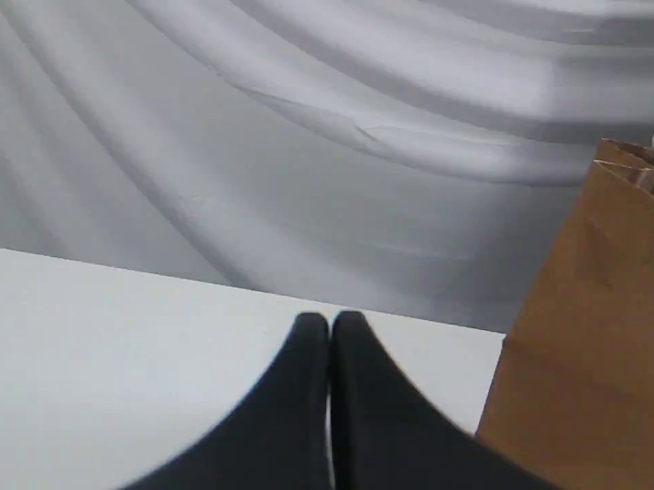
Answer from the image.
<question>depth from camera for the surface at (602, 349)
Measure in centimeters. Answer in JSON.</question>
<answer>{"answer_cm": 35}</answer>
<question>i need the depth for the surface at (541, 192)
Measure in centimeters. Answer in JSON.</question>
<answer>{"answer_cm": 120}</answer>
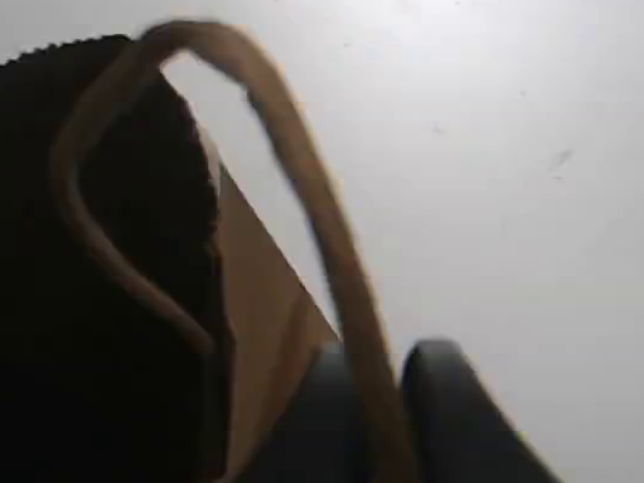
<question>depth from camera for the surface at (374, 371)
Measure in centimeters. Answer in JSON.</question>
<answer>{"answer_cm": 11}</answer>
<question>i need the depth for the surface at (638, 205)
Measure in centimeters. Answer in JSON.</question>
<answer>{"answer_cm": 42}</answer>
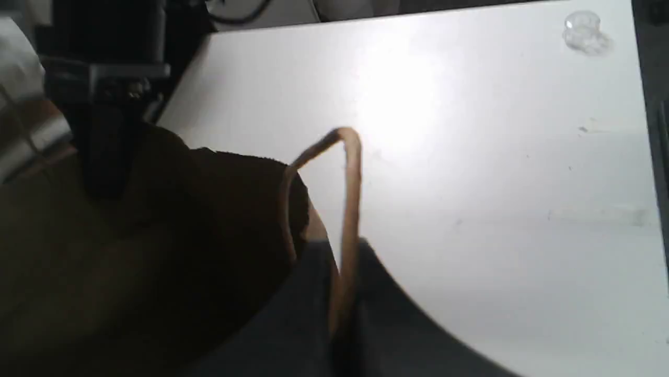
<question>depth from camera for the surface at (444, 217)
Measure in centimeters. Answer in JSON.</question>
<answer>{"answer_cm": 50}</answer>
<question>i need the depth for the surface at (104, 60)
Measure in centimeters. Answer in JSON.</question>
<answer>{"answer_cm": 26}</answer>
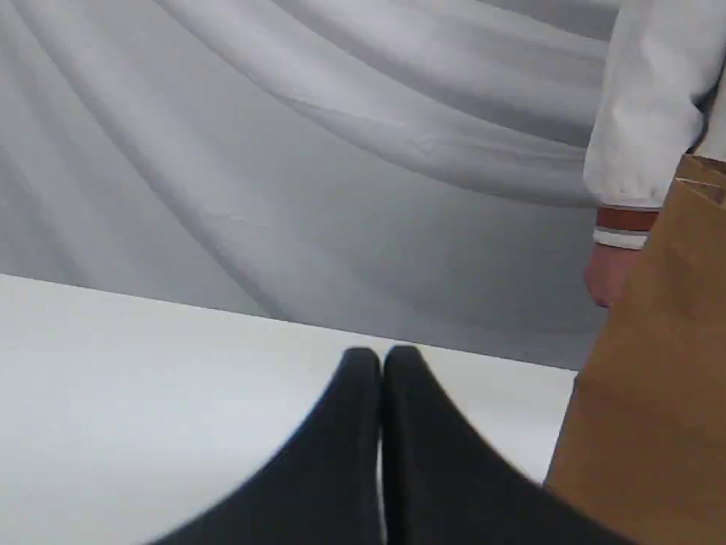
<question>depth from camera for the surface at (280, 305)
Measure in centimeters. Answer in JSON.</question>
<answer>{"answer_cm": 127}</answer>
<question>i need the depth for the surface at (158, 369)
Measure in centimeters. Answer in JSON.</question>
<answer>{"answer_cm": 60}</answer>
